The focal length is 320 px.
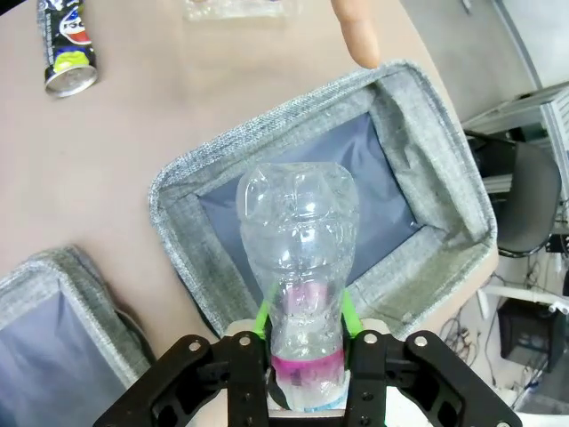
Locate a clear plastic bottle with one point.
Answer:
(300, 233)

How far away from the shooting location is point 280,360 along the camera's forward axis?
0.376 ft

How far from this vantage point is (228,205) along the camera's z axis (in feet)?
0.948

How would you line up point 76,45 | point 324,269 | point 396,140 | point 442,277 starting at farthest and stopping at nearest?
point 396,140, point 442,277, point 76,45, point 324,269

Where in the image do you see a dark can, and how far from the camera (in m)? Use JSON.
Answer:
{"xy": [68, 49], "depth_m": 0.200}

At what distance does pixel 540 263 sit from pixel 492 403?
107.39 inches

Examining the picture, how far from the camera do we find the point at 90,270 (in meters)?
0.244

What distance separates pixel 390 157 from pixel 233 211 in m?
0.183

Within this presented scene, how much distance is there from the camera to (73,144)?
0.245 meters

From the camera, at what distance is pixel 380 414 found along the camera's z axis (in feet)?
0.239

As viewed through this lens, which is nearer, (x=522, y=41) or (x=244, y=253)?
(x=244, y=253)

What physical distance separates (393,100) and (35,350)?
434mm

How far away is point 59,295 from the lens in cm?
23.2

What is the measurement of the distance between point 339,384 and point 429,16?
2.013 m

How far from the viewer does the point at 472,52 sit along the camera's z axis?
1613mm

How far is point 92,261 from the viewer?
25.2cm

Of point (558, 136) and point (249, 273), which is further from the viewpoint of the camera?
point (558, 136)

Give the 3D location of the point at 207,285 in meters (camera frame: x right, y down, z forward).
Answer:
(-0.072, 0.060, 0.276)

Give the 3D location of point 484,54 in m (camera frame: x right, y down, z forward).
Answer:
(1.292, -1.080, 1.664)
